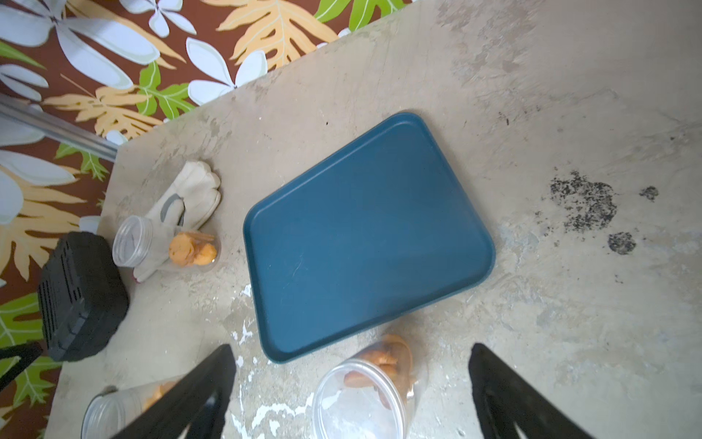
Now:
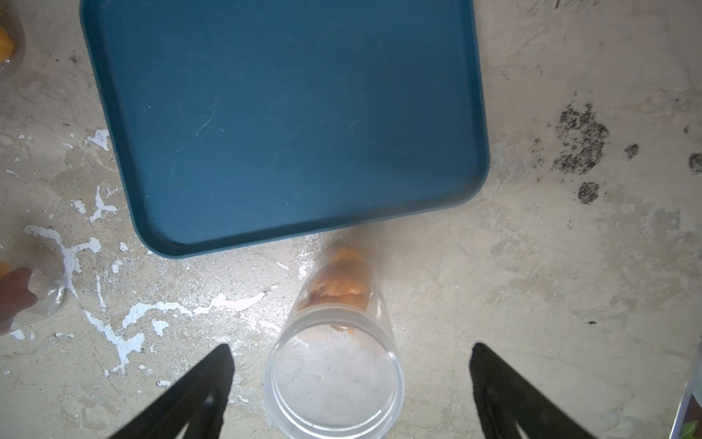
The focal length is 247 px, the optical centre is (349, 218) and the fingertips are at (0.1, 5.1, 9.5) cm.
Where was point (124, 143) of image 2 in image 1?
[258, 290]
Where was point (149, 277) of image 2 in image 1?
[268, 382]
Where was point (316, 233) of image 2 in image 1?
[372, 328]
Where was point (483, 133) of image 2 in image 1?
[480, 222]
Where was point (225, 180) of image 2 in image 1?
[310, 301]
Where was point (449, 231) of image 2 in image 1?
[485, 310]
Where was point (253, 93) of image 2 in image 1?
[322, 241]
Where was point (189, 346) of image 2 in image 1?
out of view
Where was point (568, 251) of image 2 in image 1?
[634, 308]
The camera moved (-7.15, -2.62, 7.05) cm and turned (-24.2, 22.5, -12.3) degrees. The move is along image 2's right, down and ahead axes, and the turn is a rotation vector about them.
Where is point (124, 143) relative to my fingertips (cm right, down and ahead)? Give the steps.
Match in image 1: (258, 290)
Lens distortion: small
With the camera's turn undone = (258, 290) rotated by (24.2, -22.5, 12.3) degrees = (118, 149)
Shift in x = 118 - 124 = -6 px, too small to triangulate
Depth by eye ≈ 21.1 cm
Right of the camera ≈ -19.3 cm
Down from the camera ≈ -6.0 cm
From the fingertips = (right, down, depth) - fingertips = (-19.3, -6.0, 21.1) - (0.1, 5.1, 9.5) = (-19.4, -11.1, 11.6) cm
Would closing now pinch that exact spot? no
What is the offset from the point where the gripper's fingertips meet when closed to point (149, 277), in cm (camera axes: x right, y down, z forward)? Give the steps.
Match in image 1: (268, 382)
Lens distortion: small, but non-square pixels can throw off triangulation
Depth by eye ≈ 23.1 cm
Right of the camera ≈ -18.8 cm
Down from the camera ≈ 5.2 cm
From the fingertips = (right, down, depth) - fingertips = (-18.8, 5.2, 23.1) - (0.1, 5.1, 9.5) = (-18.9, 0.1, 13.6) cm
Would closing now pinch that exact spot? no
